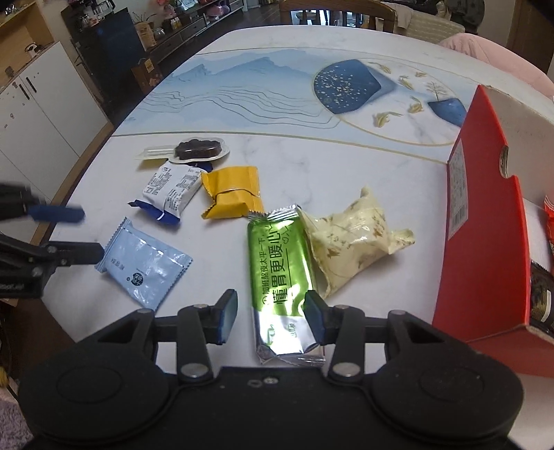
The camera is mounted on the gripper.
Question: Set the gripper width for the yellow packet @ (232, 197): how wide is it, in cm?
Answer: 4.7

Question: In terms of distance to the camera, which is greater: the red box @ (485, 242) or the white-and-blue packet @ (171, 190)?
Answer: white-and-blue packet

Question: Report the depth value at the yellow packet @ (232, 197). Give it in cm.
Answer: 22.1

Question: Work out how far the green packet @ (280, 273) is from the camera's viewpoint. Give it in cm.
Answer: 16.5

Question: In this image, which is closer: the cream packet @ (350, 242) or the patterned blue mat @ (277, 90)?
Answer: cream packet

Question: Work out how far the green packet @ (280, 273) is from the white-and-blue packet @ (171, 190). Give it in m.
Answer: 0.145

